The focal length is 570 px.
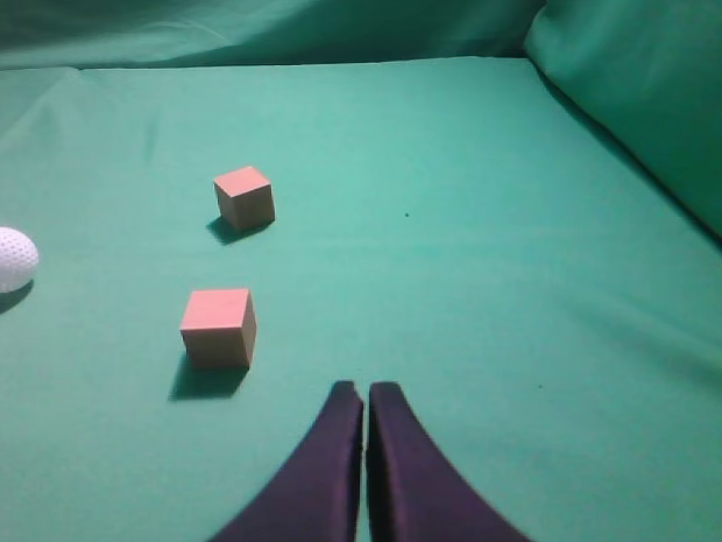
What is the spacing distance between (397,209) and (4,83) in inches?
19.83

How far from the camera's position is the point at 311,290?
0.34m

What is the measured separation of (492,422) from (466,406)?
1.4 cm

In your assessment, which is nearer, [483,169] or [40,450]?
[40,450]

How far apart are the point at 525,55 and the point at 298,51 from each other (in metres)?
0.26

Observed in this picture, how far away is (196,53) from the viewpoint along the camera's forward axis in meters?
0.66

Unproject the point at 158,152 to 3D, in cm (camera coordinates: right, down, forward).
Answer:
(-17.3, -10.2, 49.1)

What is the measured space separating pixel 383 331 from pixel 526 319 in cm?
7.9

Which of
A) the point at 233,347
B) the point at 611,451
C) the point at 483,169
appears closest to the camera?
the point at 611,451

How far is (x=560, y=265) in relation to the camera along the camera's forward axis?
0.35m

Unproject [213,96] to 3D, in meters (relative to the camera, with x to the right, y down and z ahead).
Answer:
(-0.150, -0.178, 0.581)

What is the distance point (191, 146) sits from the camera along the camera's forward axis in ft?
1.63

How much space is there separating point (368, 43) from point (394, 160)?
250 millimetres

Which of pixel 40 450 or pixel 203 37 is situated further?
pixel 203 37

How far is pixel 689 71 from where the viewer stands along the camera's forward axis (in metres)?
0.38

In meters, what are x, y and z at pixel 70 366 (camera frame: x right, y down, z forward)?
(-0.153, 0.050, 0.306)

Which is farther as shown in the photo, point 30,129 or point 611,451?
point 30,129

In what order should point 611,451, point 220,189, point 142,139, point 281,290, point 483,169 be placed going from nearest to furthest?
point 611,451
point 281,290
point 220,189
point 483,169
point 142,139

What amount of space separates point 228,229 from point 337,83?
26.8 centimetres

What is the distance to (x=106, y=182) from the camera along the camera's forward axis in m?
0.45

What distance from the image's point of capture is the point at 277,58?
659mm

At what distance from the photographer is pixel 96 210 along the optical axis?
1.386 ft

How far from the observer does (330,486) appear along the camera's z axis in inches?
3.00
